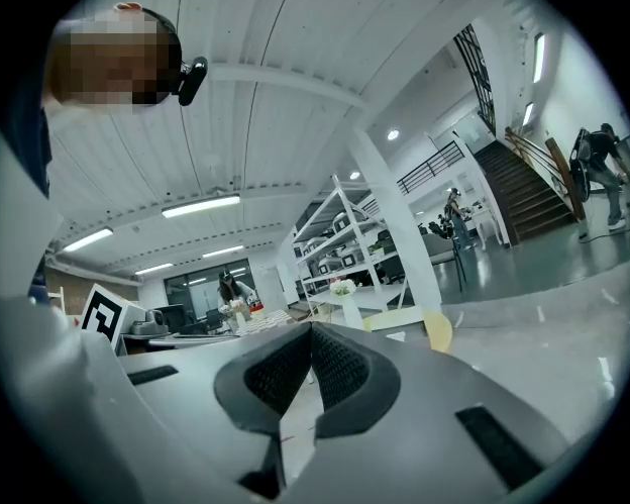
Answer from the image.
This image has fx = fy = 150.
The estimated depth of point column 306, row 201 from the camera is 342.7 cm.
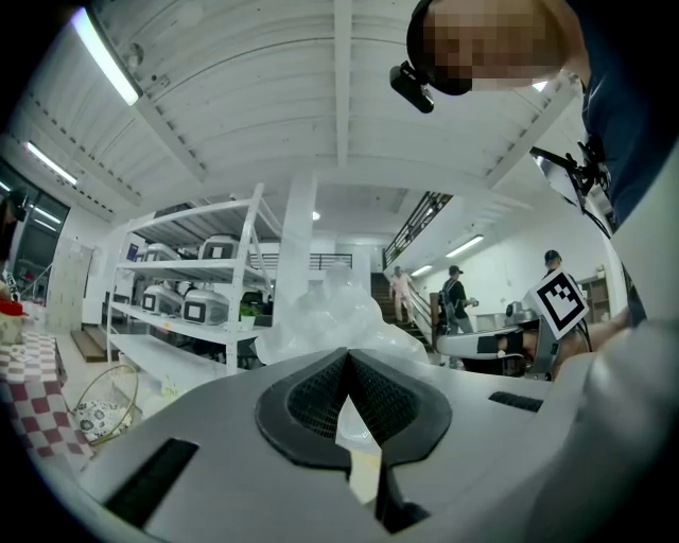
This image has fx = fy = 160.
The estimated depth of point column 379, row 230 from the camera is 714.9 cm.
